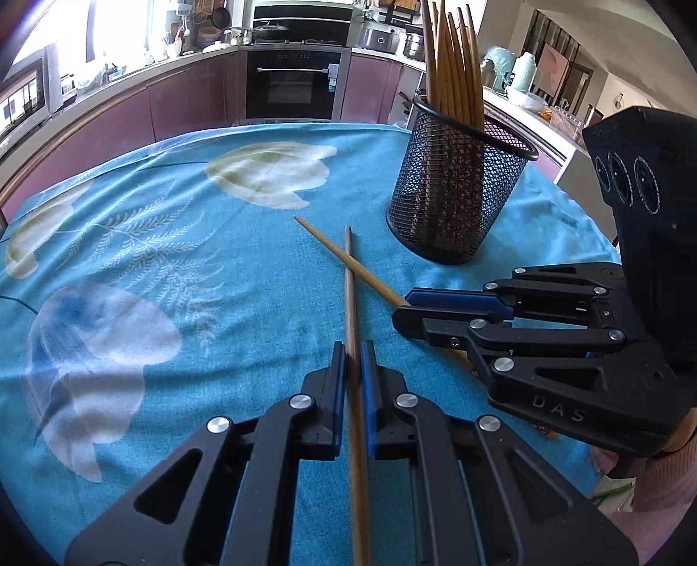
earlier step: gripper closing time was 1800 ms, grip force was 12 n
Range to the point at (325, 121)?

2.055 meters

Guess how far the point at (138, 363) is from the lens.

0.102 meters

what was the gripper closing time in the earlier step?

1800 ms

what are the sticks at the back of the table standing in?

a black mesh cup

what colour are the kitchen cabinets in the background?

purple or mauve

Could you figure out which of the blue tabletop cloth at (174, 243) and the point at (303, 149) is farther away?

the point at (303, 149)

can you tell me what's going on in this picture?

two black grippers are holding thin wooden sticks over a table with a patterned cloth, with a mesh cup of more sticks nearby and a kitchen in the background.

